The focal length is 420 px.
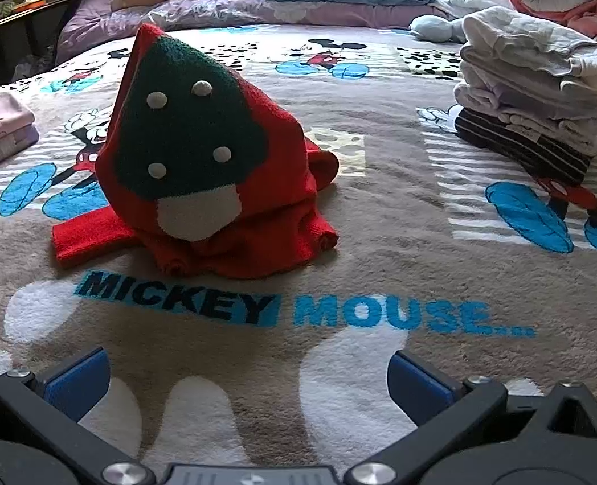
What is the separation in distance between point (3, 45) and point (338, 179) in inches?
88.84

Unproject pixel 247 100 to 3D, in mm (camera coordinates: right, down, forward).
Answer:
(-36, -105, 300)

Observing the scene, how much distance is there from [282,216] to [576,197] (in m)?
0.351

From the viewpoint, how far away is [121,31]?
1.279 metres

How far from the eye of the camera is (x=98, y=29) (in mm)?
1301

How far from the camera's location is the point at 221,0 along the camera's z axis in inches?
48.97

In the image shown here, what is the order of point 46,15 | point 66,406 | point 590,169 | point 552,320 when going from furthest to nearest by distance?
1. point 46,15
2. point 590,169
3. point 552,320
4. point 66,406

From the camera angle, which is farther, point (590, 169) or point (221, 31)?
point (221, 31)

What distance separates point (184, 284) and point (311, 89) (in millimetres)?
462

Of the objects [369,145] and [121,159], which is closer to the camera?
[121,159]

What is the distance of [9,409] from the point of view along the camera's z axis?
6.1 centimetres

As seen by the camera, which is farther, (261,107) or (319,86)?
(319,86)

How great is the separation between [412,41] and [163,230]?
0.960 meters

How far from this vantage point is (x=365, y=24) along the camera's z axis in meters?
1.185

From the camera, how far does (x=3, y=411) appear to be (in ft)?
0.205

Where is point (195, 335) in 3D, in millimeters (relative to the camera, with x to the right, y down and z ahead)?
(-72, 65, 287)

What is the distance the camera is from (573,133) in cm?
43.1

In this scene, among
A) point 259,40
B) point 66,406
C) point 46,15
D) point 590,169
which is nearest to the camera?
point 66,406

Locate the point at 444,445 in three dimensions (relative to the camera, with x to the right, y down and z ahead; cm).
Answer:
(2.7, 3.5, 6.6)

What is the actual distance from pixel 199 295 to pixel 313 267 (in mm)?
92

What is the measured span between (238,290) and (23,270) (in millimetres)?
210

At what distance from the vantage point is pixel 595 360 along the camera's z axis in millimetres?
250

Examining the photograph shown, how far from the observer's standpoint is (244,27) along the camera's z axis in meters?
1.192
